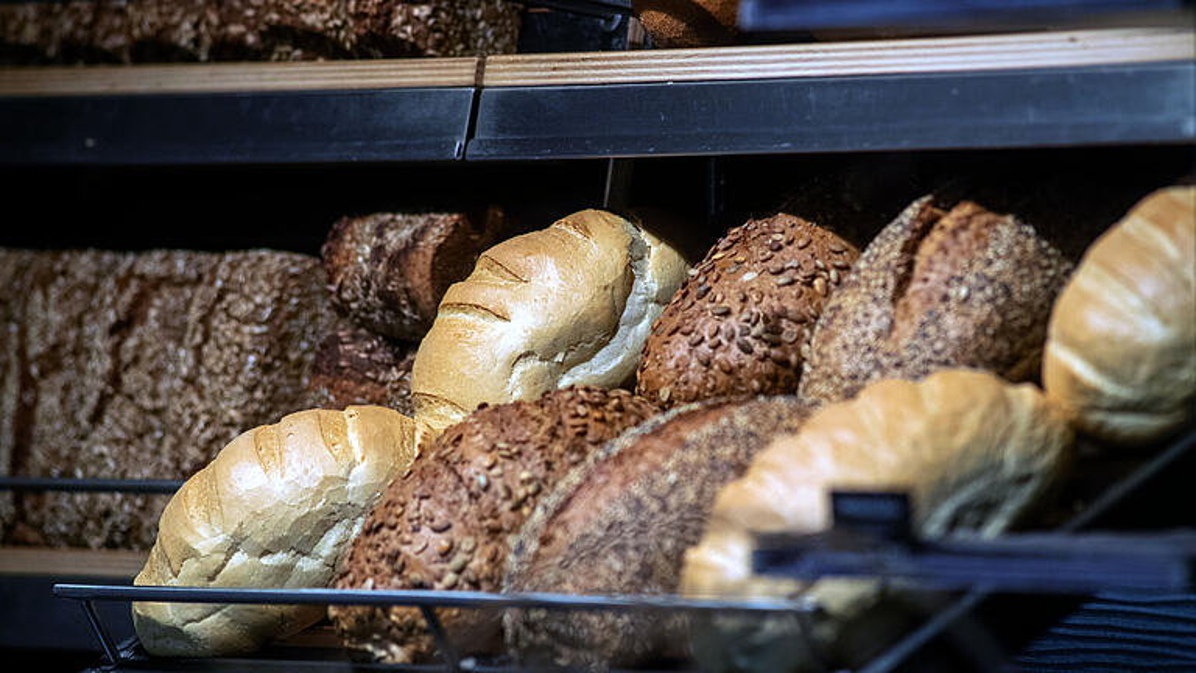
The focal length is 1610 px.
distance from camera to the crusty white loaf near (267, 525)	1.019 metres.
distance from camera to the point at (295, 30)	1.228 metres.
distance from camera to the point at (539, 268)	1.102 metres.
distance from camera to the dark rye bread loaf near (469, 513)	0.965 metres.
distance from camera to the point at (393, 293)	1.213 metres.
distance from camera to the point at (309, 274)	1.284 metres.
